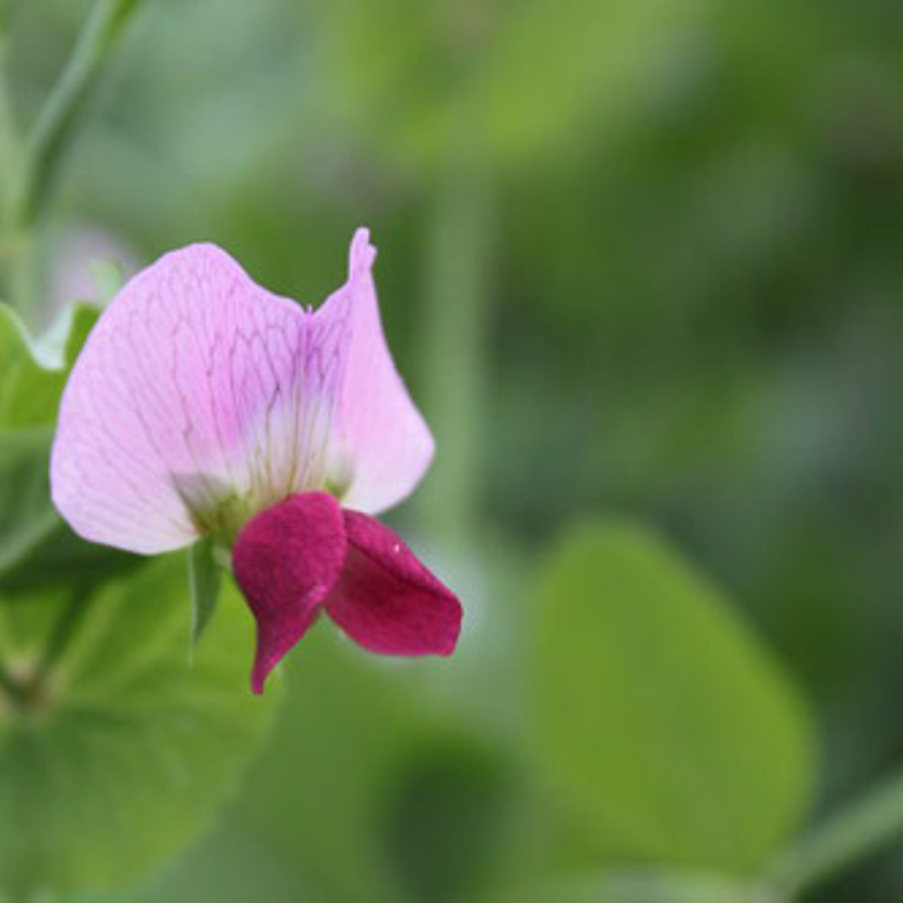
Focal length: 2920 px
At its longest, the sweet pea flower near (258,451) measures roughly 0.032 m.
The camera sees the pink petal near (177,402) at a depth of 0.190 m.
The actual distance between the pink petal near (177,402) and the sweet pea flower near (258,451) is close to 0.010 m.
